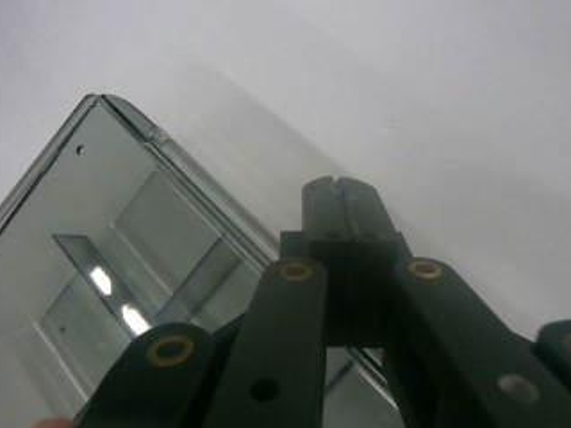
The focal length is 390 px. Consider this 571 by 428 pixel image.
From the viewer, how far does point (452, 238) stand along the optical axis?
0.13 m

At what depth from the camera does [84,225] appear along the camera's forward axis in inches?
7.03

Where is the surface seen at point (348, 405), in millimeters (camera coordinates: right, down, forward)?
(22, 67, 134)

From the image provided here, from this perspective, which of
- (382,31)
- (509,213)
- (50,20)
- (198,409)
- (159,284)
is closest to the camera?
(198,409)

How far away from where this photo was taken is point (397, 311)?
7.2 centimetres

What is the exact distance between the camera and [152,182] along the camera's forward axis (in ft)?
0.58

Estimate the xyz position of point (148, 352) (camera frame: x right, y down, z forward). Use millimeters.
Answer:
(-20, 20, 58)

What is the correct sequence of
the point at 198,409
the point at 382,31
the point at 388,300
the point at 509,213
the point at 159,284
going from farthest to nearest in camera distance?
1. the point at 159,284
2. the point at 382,31
3. the point at 509,213
4. the point at 388,300
5. the point at 198,409

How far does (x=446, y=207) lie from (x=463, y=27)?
0.07m

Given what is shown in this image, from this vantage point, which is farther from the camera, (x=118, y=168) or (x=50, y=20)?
(x=50, y=20)

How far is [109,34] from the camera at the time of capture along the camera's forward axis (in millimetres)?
202

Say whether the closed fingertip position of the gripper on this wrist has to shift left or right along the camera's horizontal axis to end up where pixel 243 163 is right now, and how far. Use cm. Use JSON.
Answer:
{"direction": "left", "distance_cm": 3.3}

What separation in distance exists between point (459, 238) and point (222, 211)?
9.3 cm

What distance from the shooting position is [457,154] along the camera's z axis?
0.13 m

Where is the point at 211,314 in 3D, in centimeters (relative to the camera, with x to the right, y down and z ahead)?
(-3.0, 4.1, 16.0)

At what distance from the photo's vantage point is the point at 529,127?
0.415ft

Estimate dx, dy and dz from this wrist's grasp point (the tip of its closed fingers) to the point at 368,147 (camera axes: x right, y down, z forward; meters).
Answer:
(0.016, -0.032, 0.034)

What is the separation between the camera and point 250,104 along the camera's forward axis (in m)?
0.17

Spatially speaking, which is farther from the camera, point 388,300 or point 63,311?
point 63,311

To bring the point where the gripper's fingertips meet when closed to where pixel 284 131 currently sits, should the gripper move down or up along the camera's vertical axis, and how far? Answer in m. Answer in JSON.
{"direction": "up", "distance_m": 0.040}

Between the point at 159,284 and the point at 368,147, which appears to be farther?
the point at 159,284

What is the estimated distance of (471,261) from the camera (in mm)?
128

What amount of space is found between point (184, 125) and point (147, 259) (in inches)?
2.43

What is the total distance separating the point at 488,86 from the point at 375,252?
0.09 metres

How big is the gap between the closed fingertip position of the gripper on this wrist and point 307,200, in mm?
17

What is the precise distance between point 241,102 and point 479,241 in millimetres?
109

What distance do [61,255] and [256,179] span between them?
0.10 meters
